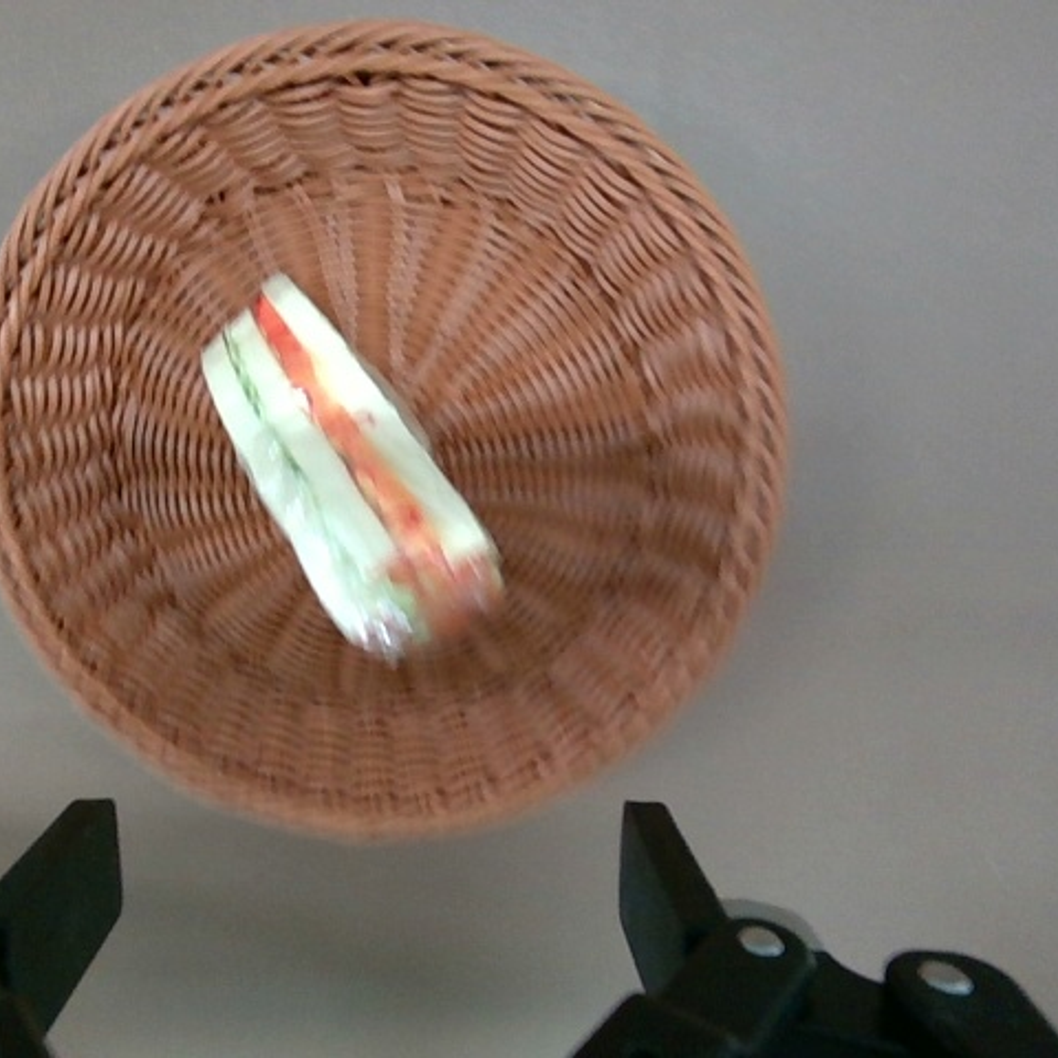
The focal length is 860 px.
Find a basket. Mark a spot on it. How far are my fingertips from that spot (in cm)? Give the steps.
Where the fingertips would meet: pixel (376, 814), depth ~ 16.3 cm
Basket: pixel (501, 236), depth ~ 32.5 cm
Ahead = object depth - fingertip depth = 32.5 - 16.3 = 16.2 cm
Right of the fingertips ~ 3.5 cm
Down from the fingertips ~ -16.8 cm
Distance = sqrt(ahead**2 + right**2 + down**2) = sqrt(16.2**2 + 3.5**2 + (-16.8)**2) = 23.6 cm
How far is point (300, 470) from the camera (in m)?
0.268
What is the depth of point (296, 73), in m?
0.272
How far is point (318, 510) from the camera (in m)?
0.255
